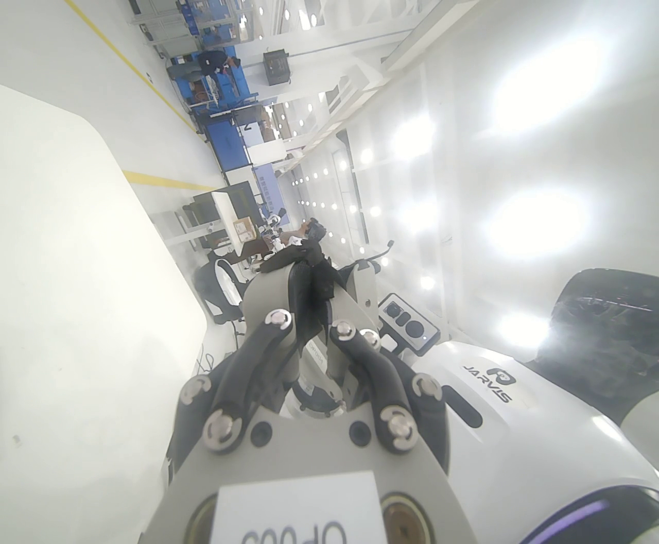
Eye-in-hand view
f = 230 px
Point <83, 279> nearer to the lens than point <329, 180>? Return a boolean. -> True
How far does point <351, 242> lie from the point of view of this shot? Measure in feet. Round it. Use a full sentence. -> In camera coordinates, point <351, 242> has a depth of 24 feet.
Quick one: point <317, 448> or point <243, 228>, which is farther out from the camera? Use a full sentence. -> Depth comparison of point <243, 228> and point <317, 448>: the farther is point <243, 228>.
